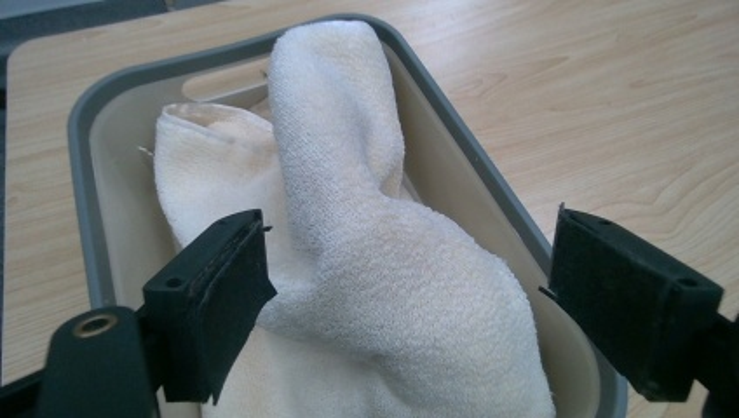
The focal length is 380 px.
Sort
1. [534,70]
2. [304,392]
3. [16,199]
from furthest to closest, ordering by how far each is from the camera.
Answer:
[534,70]
[16,199]
[304,392]

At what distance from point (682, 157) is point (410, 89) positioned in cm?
25.4

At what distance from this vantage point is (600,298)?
0.258 ft

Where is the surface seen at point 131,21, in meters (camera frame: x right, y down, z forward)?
(-0.228, -0.180, 0.359)

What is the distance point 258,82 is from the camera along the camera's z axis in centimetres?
25.8

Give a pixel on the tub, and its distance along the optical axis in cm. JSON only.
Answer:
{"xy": [461, 138], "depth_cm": 20.9}

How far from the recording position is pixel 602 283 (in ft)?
0.26

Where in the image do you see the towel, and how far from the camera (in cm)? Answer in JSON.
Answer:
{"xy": [349, 227], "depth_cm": 13.4}

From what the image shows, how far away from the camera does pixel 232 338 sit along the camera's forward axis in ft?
0.25

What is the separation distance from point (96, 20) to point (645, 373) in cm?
153.2

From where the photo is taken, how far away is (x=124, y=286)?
0.17m

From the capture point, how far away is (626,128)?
0.33m

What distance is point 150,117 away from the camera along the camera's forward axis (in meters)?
0.24

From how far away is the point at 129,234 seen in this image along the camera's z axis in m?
0.20

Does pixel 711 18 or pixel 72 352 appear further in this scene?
pixel 711 18

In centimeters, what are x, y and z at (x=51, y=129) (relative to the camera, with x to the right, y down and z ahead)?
(-25.5, -6.4, 30.0)

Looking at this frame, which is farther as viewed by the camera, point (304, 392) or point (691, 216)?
point (691, 216)

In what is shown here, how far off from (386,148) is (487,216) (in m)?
0.07

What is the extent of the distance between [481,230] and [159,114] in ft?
0.69
